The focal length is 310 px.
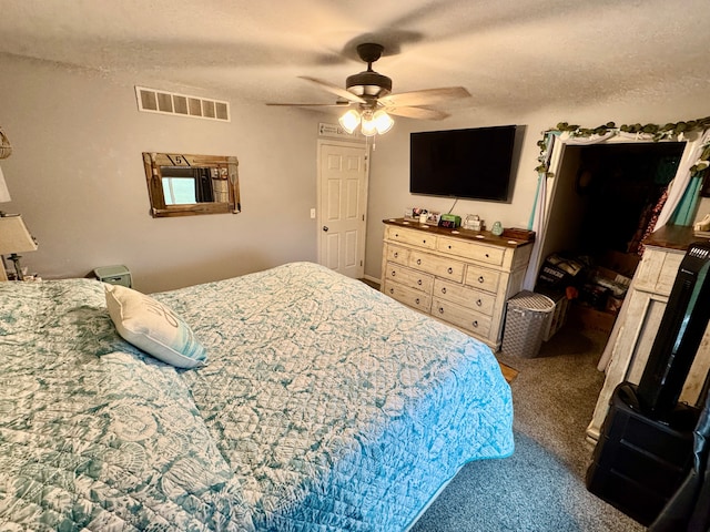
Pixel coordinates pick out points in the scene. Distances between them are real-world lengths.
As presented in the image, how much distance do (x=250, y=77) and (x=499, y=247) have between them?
99.7 inches

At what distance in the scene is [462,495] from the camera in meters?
1.68

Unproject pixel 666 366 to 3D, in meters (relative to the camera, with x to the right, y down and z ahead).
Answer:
(1.46, 0.47, 1.44)

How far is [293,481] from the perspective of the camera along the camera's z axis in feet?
3.11

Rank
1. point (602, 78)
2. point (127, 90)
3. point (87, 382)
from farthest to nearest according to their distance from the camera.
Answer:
1. point (127, 90)
2. point (602, 78)
3. point (87, 382)

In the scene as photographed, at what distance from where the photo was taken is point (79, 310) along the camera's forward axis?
141 centimetres

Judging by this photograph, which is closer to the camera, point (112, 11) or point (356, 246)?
point (112, 11)

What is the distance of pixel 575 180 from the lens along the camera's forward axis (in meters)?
3.29

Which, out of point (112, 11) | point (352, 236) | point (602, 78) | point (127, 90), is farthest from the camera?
point (352, 236)

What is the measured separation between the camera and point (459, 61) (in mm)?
1817

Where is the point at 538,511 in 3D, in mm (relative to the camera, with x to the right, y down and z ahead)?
(964, 1290, 1606)

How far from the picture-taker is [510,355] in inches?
116

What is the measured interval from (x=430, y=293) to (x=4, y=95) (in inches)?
150

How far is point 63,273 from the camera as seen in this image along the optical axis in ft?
8.29

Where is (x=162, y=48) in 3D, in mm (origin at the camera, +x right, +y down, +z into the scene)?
(-1148, -1301, 1825)

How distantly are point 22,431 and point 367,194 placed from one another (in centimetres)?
412

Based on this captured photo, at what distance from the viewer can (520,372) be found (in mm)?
2703

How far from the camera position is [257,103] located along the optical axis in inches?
127

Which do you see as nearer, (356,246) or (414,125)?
(414,125)

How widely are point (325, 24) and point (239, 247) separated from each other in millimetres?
2538

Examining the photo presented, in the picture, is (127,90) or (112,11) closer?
(112,11)

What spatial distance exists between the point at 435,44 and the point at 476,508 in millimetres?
2457

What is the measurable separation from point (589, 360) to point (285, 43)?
3.56m
